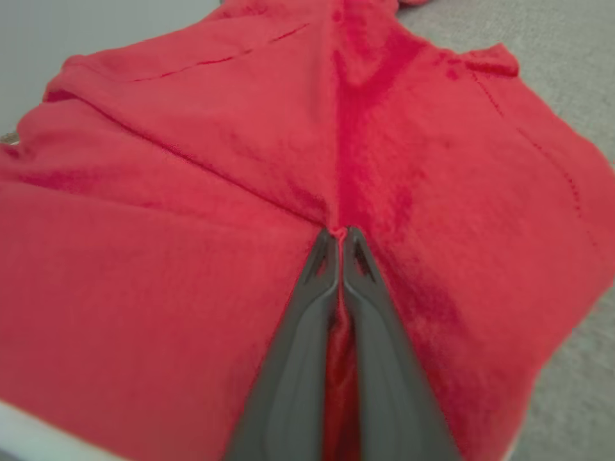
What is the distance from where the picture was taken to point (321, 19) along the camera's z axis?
0.156 metres

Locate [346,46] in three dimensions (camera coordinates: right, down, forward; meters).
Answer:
(0.019, -0.089, 0.145)

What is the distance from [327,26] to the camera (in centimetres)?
15.2

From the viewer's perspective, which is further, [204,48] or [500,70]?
[204,48]

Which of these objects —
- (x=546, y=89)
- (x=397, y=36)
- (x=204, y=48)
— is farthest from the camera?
(x=204, y=48)

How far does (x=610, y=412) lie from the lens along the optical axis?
0.222 feet

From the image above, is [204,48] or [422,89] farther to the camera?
[204,48]

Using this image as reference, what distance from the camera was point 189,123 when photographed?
0.131 meters

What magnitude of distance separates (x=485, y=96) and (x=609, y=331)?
0.092 meters

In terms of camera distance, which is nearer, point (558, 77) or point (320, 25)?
point (558, 77)

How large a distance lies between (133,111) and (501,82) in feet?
0.524

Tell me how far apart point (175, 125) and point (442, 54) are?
0.122 m

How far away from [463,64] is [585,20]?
0.077 m

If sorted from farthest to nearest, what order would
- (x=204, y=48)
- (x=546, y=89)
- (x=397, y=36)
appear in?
(x=204, y=48) → (x=397, y=36) → (x=546, y=89)

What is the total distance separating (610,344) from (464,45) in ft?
0.436

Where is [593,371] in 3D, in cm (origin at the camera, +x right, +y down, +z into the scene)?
(7.1, 3.5, 7.2)

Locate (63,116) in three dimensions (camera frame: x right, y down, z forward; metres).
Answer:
(-0.111, -0.052, 0.143)

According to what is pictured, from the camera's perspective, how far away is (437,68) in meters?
0.131

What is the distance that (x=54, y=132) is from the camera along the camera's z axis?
0.137 metres

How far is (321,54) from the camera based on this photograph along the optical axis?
0.476ft

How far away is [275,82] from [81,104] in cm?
9.4

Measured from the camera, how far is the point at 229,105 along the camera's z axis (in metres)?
0.138

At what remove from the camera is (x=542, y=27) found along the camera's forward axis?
0.135 meters
